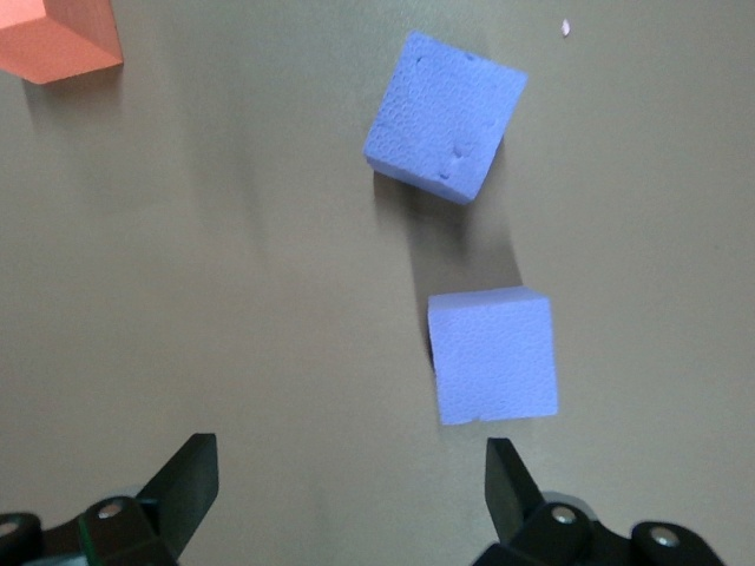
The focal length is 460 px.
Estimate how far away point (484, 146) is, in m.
0.213
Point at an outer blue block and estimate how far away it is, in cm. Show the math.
Location: (491, 336)
Edges: (433, 360), (552, 349)
Apparent size = √((552 − 433)² + (360 − 349)²) = 120 px
True size ≈ 5.8 cm
Depth = focal length × true size ÷ apparent size = 460 × 5.8 ÷ 120 = 22.2 cm
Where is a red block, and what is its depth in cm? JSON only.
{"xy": [53, 40], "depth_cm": 24.7}
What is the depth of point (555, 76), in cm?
26.4
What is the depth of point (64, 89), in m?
0.289
